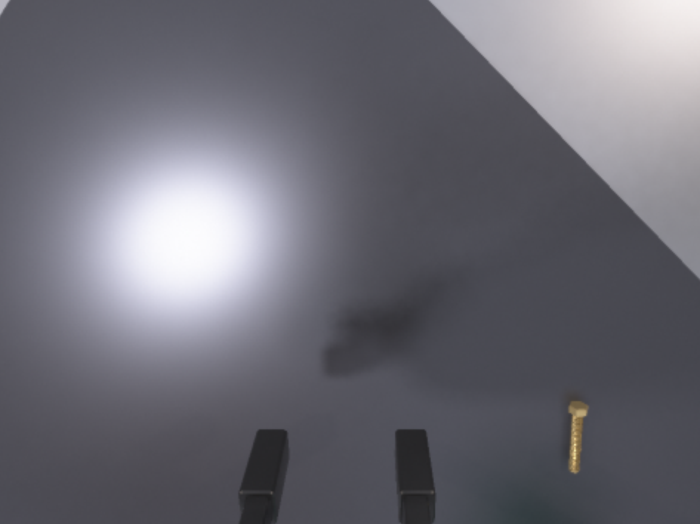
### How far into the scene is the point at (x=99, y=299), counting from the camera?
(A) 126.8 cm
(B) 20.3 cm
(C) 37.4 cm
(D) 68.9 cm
(B)

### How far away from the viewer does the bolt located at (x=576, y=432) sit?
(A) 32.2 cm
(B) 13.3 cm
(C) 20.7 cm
(C)

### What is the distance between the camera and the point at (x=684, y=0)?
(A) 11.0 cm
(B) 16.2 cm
(B)

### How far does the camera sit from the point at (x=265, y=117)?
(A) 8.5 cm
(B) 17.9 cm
(B)

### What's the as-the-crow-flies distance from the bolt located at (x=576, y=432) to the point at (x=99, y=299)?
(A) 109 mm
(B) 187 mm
(B)

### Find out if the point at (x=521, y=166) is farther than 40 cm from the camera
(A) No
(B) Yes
(A)

